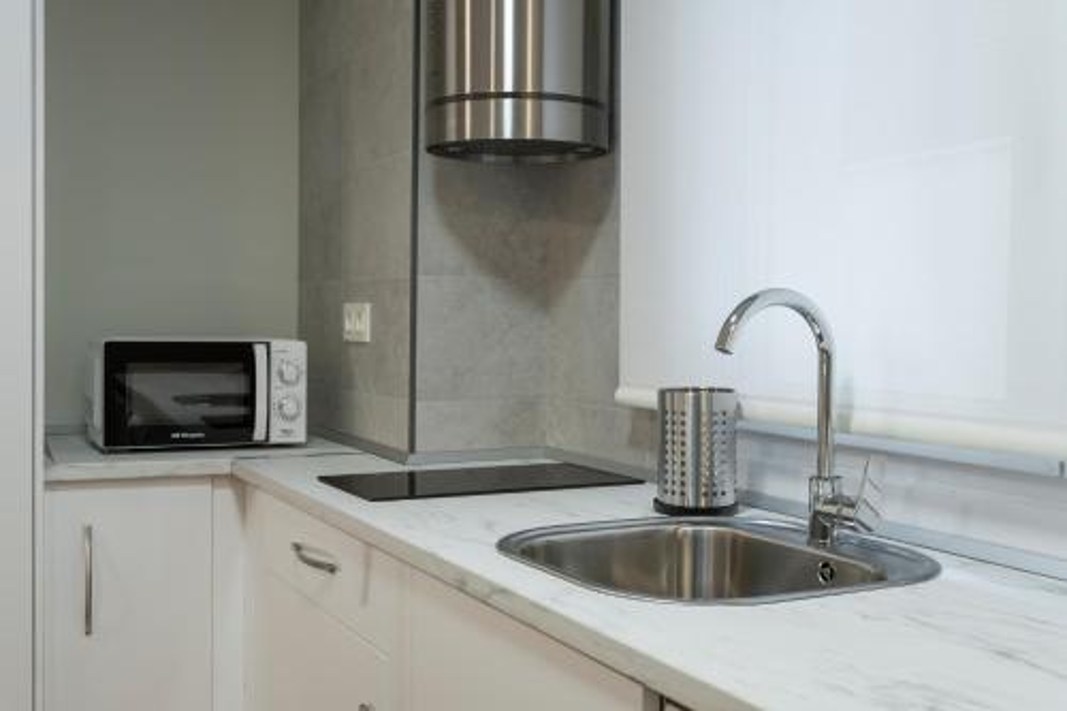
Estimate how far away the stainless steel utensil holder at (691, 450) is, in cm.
171.2
